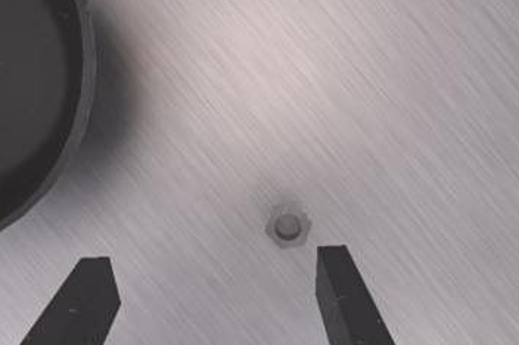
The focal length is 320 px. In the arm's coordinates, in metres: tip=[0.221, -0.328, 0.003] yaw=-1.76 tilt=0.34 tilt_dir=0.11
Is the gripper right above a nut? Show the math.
Nut: pixel (288, 238)
Spot straight below the gripper: (236, 231)
Offset right in the image ≈ 0.021 m
Offset up in the image ≈ -0.002 m
Image right, in the arm's axes = (cos(yaw), sin(yaw)) = (cos(-1.76), sin(-1.76)) = (-0.188, -0.982)
Image up, in the arm's axes = (-sin(yaw), cos(yaw)) = (0.982, -0.188)
Move = offset right × image right + offset up × image up = 0.021 × (-0.188, -0.982) + (-0.002) × (0.982, -0.188) = (-0.006, -0.020) m
Target = tip + move = (0.221, -0.328) + (-0.006, -0.020) = (0.215, -0.348) m
Distance to move = √((-0.006)² + (-0.020)²) = 0.021 m
Lined up (within 0.02 m)? 0.021 ≥ 0.02, so no
